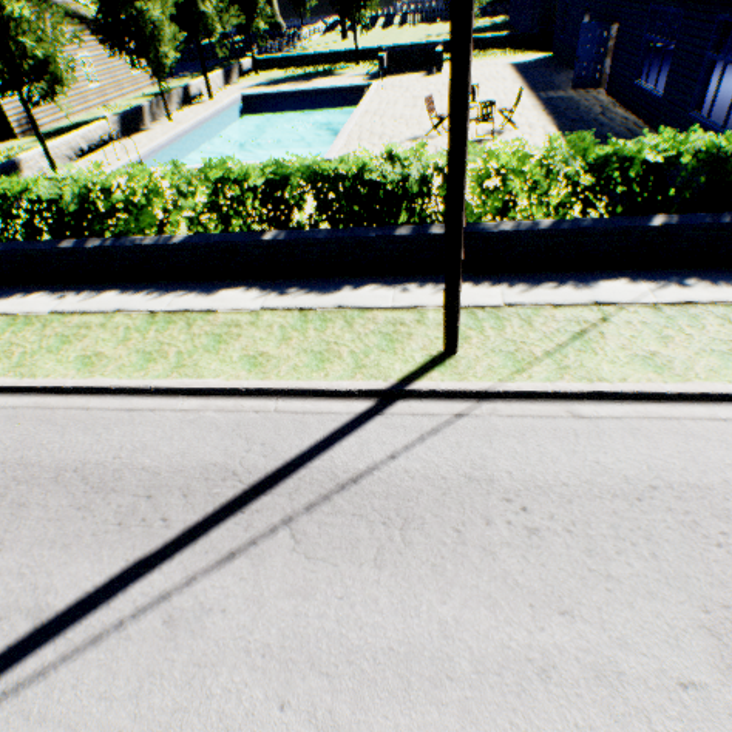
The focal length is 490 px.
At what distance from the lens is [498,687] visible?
3525 mm

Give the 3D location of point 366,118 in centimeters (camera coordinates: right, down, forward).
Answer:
(3, -985, 2092)

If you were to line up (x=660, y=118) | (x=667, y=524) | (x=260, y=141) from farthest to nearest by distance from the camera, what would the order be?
1. (x=260, y=141)
2. (x=660, y=118)
3. (x=667, y=524)

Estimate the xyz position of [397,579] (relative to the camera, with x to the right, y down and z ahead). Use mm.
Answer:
(287, 1948, 4311)

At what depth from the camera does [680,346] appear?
21.8ft

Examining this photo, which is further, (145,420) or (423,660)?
(145,420)

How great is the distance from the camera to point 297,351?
288 inches

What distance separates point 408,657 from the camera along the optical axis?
148 inches

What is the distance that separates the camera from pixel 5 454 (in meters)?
6.15

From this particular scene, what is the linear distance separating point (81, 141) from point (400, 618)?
855 inches

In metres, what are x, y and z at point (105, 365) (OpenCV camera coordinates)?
(-3.92, 0.02, 7.44)

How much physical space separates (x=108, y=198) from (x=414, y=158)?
6.48m

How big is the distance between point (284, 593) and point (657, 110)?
17.4m

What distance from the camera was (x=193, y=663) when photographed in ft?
12.6

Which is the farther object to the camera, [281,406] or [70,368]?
[70,368]

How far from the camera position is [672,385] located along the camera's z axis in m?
6.02

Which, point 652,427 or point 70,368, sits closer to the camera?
point 652,427

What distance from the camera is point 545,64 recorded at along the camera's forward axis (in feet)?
92.5

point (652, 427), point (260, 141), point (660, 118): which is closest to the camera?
point (652, 427)

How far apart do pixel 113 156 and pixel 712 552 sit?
21.8 m

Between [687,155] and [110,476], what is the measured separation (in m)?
9.75

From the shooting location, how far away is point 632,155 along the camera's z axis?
27.2ft

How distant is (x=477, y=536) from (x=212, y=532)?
266cm
